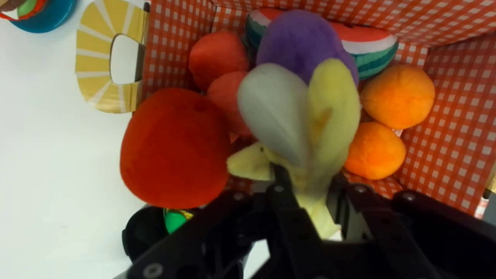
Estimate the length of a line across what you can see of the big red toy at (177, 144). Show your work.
Real size ≈ 7.8 cm
Edge pixels: (168, 208), (185, 89)
Apparent size = √((185 − 168)² + (208 − 89)²) = 120 px
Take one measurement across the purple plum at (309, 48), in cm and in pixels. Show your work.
Real size ≈ 6.6 cm
Edge pixels: (265, 32), (355, 66)
Apparent size = √((355 − 265)² + (66 − 32)²) = 96 px
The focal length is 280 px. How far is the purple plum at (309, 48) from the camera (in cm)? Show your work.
Distance from the camera = focal length × real size / apparent size = 280 × 6.6 / 96 = 19.2 cm
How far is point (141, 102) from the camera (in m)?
0.211
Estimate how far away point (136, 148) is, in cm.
16.6
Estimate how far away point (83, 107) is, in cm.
32.1
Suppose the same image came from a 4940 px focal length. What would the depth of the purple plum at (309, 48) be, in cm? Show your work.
Distance from the camera = focal length × real size / apparent size = 4940 × 6.6 / 96 = 339.6 cm
